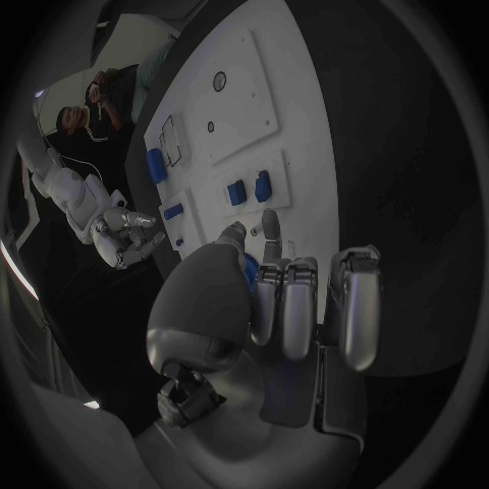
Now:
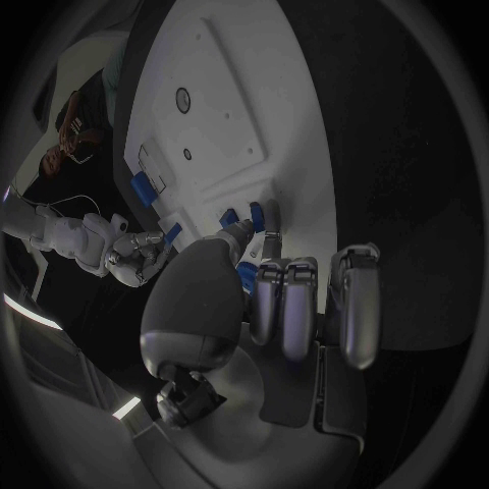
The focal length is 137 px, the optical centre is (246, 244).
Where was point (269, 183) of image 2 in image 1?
[279, 155]
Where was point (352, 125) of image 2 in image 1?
[347, 112]
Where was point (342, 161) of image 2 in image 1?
[340, 140]
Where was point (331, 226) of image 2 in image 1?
[333, 201]
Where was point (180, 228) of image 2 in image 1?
[181, 210]
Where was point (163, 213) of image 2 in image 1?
[167, 196]
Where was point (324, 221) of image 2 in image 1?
[326, 195]
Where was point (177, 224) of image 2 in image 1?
[179, 204]
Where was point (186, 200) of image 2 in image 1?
[196, 179]
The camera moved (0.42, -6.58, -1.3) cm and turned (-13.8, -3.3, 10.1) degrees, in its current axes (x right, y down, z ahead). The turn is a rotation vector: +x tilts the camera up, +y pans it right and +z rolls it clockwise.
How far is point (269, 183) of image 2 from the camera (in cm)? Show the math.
Same point in image 1: (279, 155)
Lens distortion: too large to triangulate
Depth by eye ≈ 11.7 cm
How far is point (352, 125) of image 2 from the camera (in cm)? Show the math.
Same point in image 1: (347, 112)
Lens distortion: too large to triangulate
Depth by eye ≈ 6.6 cm
